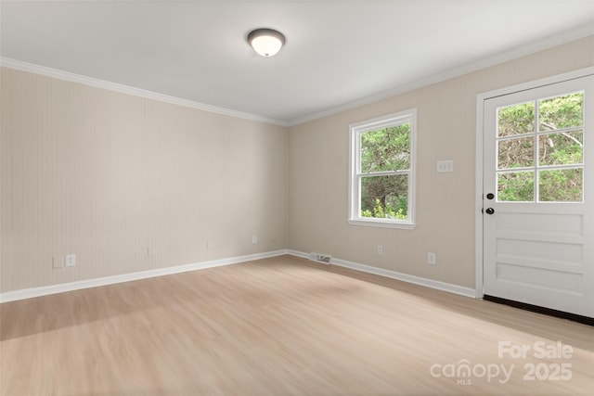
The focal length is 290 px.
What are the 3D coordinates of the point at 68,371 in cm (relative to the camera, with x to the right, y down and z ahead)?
(-142, 108, 179)

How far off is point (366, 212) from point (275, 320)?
2419mm

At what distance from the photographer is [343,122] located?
15.2 feet

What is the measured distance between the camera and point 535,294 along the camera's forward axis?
2.75m

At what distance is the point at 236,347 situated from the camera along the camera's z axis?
2.08 meters

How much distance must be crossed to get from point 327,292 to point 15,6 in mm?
3715

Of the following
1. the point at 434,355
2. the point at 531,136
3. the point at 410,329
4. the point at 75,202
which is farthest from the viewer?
the point at 75,202

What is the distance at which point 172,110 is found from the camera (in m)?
4.21

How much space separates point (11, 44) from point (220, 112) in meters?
2.46

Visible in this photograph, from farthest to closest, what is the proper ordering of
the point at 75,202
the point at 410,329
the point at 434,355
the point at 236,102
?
the point at 236,102 → the point at 75,202 → the point at 410,329 → the point at 434,355

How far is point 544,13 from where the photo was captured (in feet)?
7.47

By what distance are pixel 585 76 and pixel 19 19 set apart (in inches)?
188

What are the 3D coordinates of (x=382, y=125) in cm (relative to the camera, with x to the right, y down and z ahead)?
(123, -104, 416)

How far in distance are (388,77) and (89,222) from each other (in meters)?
4.04

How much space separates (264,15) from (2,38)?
95.9 inches

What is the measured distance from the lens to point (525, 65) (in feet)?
9.28

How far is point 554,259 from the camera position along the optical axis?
8.69 ft

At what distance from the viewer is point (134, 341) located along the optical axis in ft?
7.07

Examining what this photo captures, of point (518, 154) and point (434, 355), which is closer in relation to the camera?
point (434, 355)

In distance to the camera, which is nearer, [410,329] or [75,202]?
[410,329]

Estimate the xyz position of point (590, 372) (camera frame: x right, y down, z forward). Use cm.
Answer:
(180, 107, 177)

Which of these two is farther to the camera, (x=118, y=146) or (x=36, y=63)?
(x=118, y=146)

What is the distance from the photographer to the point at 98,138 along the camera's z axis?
3600 mm
